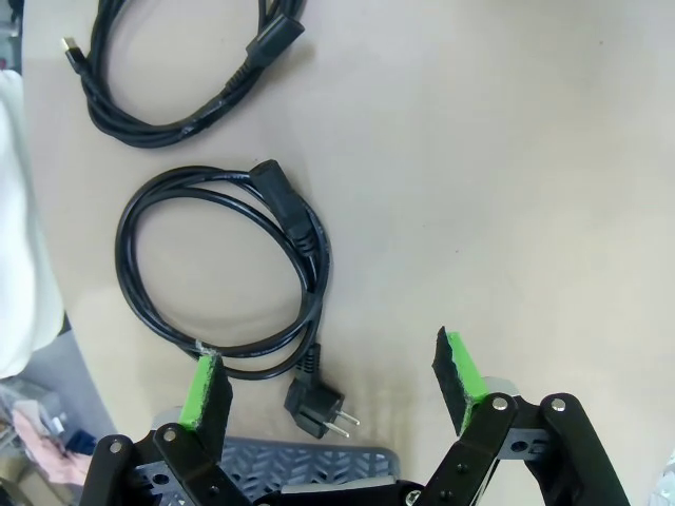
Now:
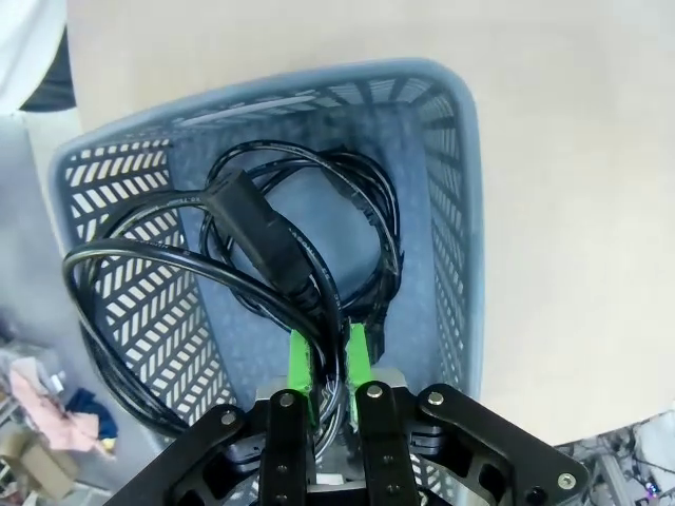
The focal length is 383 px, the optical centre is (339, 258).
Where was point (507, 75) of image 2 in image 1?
hidden
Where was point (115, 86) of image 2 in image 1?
[124, 373]
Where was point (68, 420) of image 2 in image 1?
[67, 459]
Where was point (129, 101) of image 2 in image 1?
[140, 390]
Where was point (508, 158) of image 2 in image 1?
hidden
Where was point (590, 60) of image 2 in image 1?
hidden
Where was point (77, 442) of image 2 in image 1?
[75, 477]
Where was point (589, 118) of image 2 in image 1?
hidden
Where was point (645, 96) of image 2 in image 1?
[613, 423]
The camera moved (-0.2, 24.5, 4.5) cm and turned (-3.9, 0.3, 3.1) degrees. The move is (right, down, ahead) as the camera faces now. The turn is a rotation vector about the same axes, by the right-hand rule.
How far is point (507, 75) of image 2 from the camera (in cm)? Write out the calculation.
In image 1: hidden, so can't triangulate
Estimated depth ≈ 23.4 cm
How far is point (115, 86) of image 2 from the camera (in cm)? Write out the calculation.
In image 1: (124, 373)
Lens distortion: too large to triangulate
Estimated depth ≈ 26.9 cm
